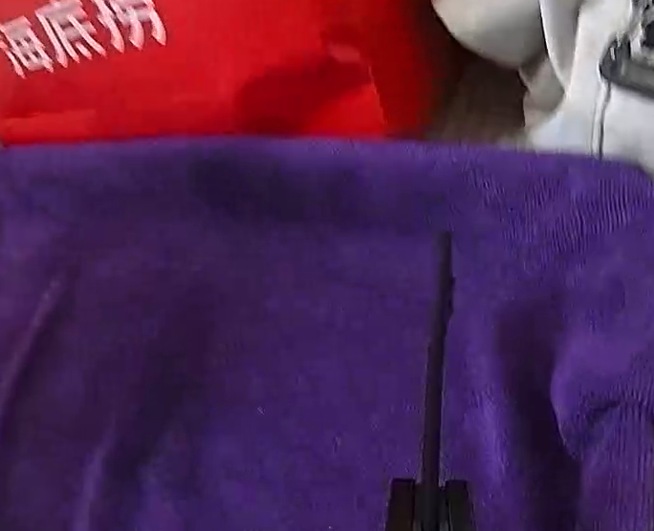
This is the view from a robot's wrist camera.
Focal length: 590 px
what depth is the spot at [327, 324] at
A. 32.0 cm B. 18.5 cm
B.
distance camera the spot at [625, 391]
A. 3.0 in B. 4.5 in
B.
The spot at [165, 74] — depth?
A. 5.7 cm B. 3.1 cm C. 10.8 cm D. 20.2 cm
D.
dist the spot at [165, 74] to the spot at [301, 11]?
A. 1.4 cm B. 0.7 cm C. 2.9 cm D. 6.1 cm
D.
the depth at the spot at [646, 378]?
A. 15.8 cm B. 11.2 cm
B.
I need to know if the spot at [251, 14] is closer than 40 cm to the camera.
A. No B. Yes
B.
